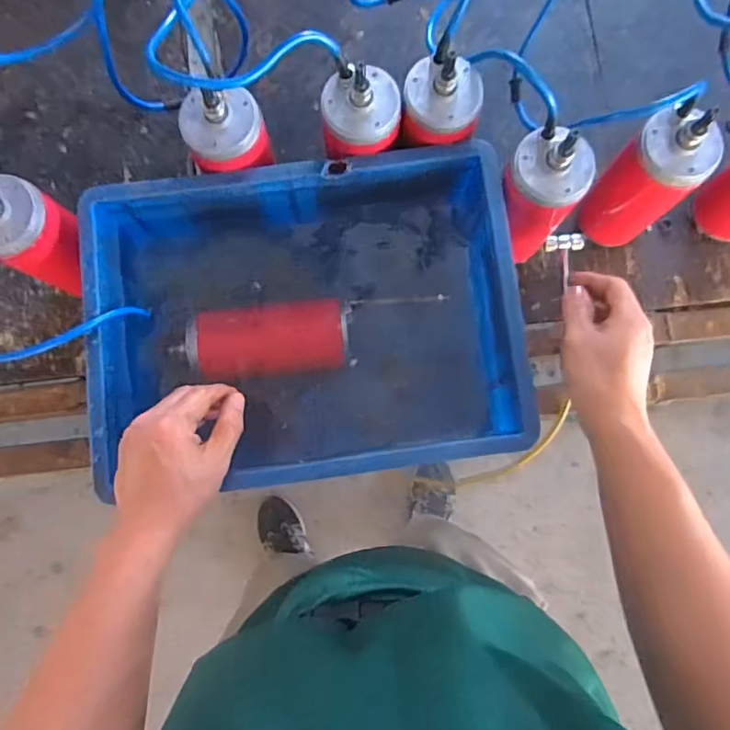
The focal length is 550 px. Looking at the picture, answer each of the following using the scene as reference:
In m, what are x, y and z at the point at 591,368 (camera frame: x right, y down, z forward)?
(0.184, 0.003, 0.451)

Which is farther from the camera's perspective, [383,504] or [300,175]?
[383,504]

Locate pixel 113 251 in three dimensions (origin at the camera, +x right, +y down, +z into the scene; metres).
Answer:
(-0.248, -0.112, 0.546)

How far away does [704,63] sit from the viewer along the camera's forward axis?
2.151 feet

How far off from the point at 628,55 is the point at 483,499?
0.969 metres

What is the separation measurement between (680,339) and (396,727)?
0.569 m

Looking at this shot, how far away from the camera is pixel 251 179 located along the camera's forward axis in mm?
533

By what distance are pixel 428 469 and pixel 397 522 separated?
151 millimetres

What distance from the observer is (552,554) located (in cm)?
132.2

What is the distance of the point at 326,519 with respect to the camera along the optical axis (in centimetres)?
138.2

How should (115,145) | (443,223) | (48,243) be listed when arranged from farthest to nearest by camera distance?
(115,145)
(443,223)
(48,243)

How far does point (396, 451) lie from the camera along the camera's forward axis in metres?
0.503

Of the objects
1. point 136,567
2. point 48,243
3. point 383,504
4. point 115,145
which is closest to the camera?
point 136,567

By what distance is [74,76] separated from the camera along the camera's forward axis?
0.689 m

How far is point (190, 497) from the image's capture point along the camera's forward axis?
0.437 m

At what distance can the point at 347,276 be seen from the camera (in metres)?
0.579

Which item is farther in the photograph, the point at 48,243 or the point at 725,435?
the point at 725,435

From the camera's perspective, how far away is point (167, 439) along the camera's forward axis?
1.416ft

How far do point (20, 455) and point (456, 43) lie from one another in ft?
2.347

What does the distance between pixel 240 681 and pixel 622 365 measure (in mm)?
353

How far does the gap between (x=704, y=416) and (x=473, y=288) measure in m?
1.096

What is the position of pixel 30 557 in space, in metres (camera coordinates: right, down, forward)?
(-0.809, 0.466, 1.340)

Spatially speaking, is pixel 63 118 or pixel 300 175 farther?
pixel 63 118
